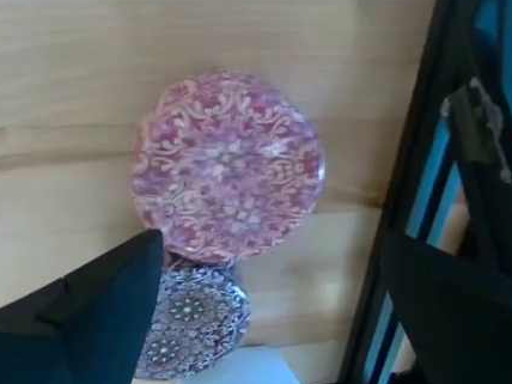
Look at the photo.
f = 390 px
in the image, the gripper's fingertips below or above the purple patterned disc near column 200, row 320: above
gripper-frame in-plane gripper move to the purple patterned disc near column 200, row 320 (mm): left 26, then down 46
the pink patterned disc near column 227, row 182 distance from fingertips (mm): 26
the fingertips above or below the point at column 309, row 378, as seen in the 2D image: above
